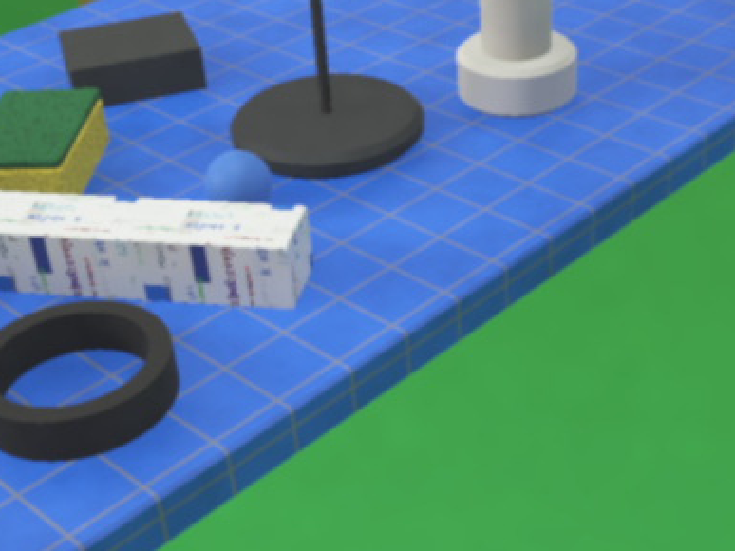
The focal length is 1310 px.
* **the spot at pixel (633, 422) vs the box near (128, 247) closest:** the box near (128, 247)
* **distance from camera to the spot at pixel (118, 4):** 109.5 cm
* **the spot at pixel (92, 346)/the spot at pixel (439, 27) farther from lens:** the spot at pixel (439, 27)
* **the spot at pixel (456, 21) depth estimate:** 102.0 cm
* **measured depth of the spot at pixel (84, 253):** 71.5 cm
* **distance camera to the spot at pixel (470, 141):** 85.3 cm
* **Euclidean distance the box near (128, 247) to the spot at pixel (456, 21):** 41.3 cm
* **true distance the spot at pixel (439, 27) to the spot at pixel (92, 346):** 44.4 cm
